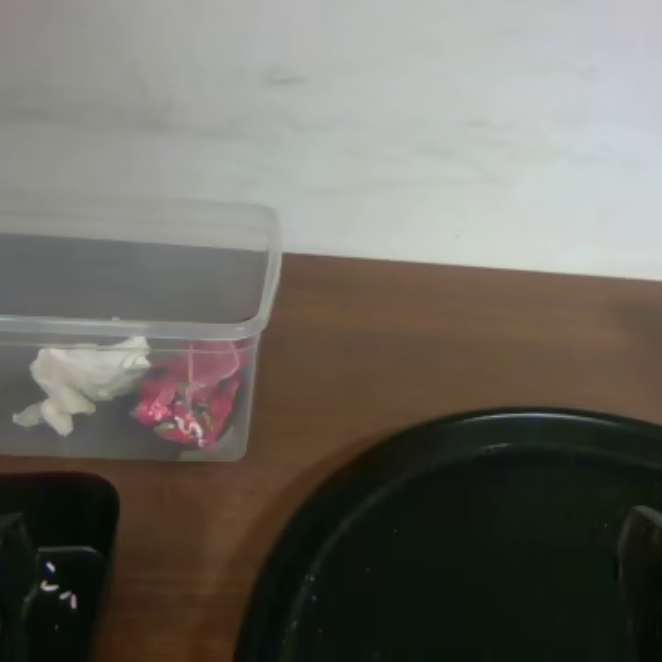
* **TCP delta to the black tray at (444, 561):** Right: 56 mm / down: 162 mm / forward: 147 mm.
